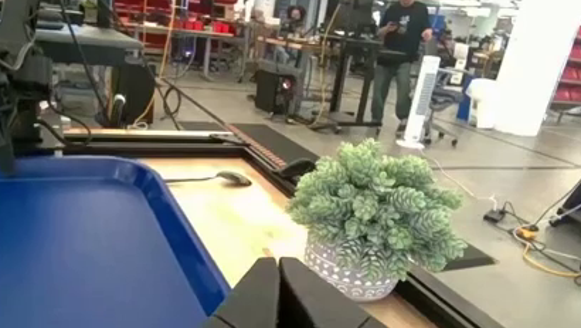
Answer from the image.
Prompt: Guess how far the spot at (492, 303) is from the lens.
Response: 2.38m

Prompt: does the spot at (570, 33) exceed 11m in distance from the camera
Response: no

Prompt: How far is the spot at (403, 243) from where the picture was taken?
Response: 0.38m

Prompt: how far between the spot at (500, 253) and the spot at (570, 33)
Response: 3.36m

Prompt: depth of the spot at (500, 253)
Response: 3.01m

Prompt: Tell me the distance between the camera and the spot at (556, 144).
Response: 5.75m

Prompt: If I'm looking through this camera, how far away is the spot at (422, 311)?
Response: 0.43m

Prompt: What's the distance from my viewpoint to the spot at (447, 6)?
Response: 5.53m

